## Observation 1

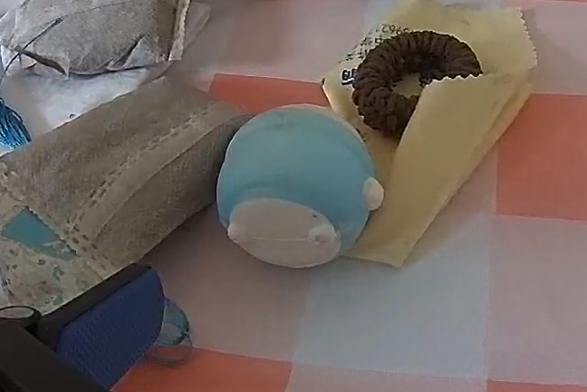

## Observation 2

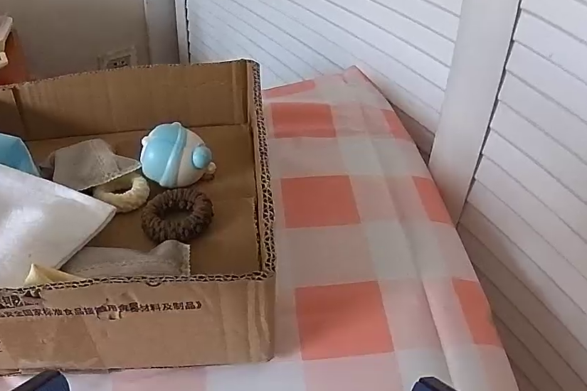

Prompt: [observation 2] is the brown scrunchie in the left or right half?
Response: left

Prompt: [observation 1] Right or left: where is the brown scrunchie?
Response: right

